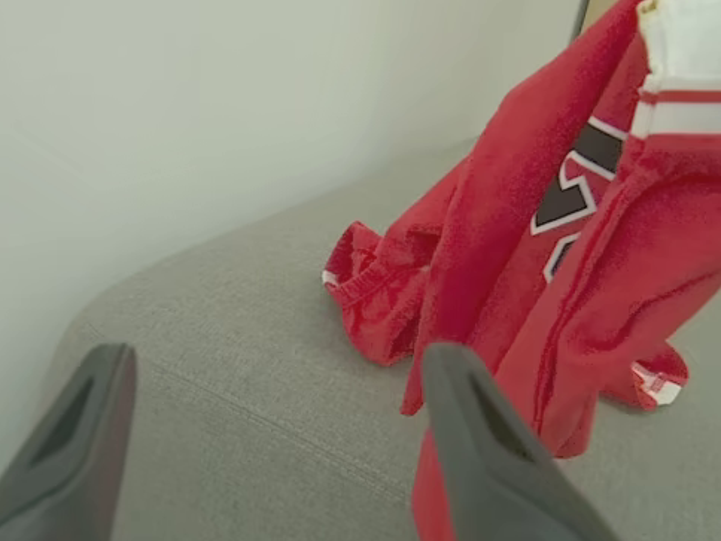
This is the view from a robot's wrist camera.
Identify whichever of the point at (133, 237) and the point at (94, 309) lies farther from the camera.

the point at (133, 237)

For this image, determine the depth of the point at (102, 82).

635 mm

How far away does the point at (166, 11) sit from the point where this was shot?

675 mm

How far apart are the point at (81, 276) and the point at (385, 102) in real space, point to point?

588 mm

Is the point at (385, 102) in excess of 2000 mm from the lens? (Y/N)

N

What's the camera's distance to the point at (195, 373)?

507 mm

